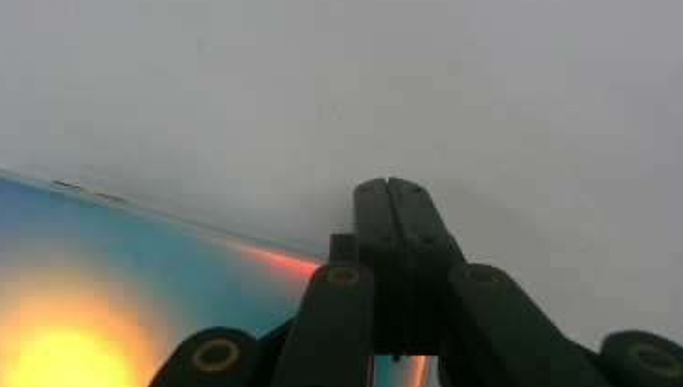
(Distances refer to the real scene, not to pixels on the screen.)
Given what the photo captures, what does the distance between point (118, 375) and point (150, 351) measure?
1.0 centimetres

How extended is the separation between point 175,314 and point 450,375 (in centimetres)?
6.3

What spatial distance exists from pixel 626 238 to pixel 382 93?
0.083 meters

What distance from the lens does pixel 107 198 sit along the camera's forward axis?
120 millimetres

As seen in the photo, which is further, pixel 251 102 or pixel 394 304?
pixel 251 102

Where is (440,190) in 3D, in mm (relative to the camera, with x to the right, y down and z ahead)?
(29, -1, 117)

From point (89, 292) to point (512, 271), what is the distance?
0.109 m

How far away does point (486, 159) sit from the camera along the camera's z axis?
0.119 m

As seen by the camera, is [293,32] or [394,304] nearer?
[394,304]

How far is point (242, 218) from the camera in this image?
0.384 feet

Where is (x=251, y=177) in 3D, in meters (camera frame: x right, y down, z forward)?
(-0.027, -0.005, 0.120)

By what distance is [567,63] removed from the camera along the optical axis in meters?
0.126

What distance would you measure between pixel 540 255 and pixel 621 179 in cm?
3.5

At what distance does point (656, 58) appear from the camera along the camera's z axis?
0.412ft

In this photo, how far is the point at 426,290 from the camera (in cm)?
7.6

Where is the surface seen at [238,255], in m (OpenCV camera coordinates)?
(-0.026, 0.016, 0.103)

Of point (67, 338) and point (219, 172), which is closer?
point (67, 338)

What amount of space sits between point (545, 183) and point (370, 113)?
5.6 cm

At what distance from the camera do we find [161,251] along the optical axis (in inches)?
4.14

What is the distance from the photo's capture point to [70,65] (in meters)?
0.130

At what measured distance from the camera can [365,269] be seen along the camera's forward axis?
0.071m
